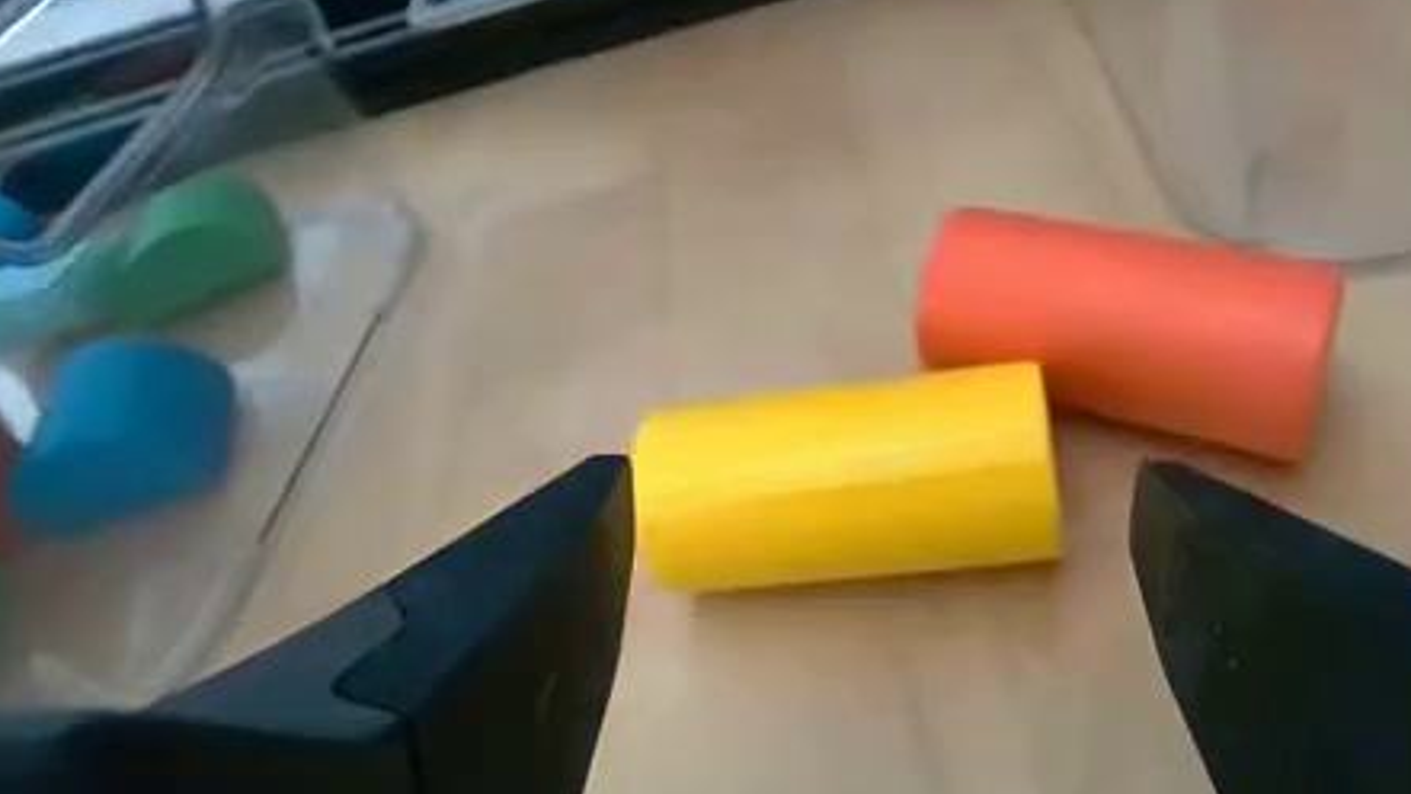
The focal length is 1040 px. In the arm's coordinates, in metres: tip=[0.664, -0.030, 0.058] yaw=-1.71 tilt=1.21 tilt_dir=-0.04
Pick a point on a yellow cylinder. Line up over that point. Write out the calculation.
Yellow cylinder: at (852, 478)
Spot straight below the gripper: (967, 741)
Error right in the picture ~ -0.009 m
Error up in the picture ~ 0.028 m
Picture right, in the arm's axes = (cos(yaw), sin(yaw)) = (cos(-1.71), sin(-1.71)) = (-0.139, -0.990)
Picture up, in the arm's axes = (-sin(yaw), cos(yaw)) = (0.990, -0.139)
Move = error right * picture right + error up * picture up = -0.009 * (-0.139, -0.990) + 0.028 * (0.990, -0.139) = (0.029, 0.005) m
New position = tip + move = (0.664, -0.030) + (0.029, 0.005) = (0.693, -0.025) m
Length of the move = sqrt(0.029**2 + 0.005**2) = 0.029 m
Lined up to begin with (within 0.02 m)? 0.029 >= 0.02, so no
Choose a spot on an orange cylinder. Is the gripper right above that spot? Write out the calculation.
Orange cylinder: at (1140, 328)
Spot straight below the gripper: (967, 741)
Error right in the picture ~ 0.035 m
Error up in the picture ~ 0.046 m
Picture right, in the arm's axes = (cos(yaw), sin(yaw)) = (cos(-1.71), sin(-1.71)) = (-0.139, -0.990)
Picture up, in the arm's axes = (-sin(yaw), cos(yaw)) = (0.990, -0.139)
Move = error right * picture right + error up * picture up = 0.035 * (-0.139, -0.990) + 0.046 * (0.990, -0.139) = (0.041, -0.041) m
New position = tip + move = (0.664, -0.030) + (0.041, -0.041) = (0.705, -0.071) m
Length of the move = sqrt(0.041**2 + (-0.041)**2) = 0.058 m
Lined up (within 0.02 m)? 0.058 >= 0.02, so no
